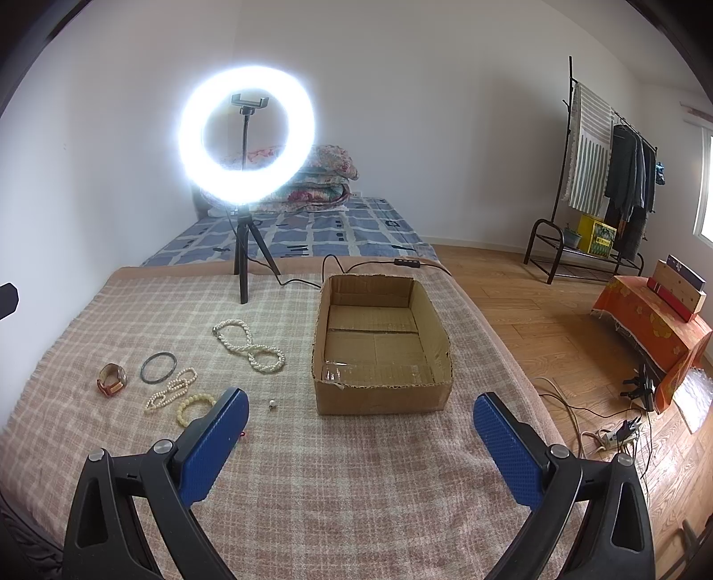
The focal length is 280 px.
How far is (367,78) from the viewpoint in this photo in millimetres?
1237

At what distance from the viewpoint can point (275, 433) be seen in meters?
0.291

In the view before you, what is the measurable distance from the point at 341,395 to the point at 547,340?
1.115m

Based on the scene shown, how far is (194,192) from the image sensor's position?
105.7 centimetres

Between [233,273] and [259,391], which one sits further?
[233,273]

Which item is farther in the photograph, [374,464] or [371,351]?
[371,351]

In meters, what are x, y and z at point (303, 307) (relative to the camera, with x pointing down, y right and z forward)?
(-0.005, -0.106, 0.522)

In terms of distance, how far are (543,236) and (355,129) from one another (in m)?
1.494

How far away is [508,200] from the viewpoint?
1722 mm

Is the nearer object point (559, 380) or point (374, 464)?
point (374, 464)

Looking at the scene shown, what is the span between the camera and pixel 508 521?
19.4 centimetres

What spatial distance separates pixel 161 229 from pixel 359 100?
132.9 centimetres

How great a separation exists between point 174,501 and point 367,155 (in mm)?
1801

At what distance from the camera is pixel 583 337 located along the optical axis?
103.1 cm

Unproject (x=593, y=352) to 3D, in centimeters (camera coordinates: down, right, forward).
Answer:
(20.1, 111.2, 93.4)

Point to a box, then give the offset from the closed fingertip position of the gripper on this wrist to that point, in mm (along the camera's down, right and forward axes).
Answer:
[379,397], offset (61, 22, 164)

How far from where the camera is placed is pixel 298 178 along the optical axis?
1128 mm

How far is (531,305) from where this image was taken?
4.118 ft
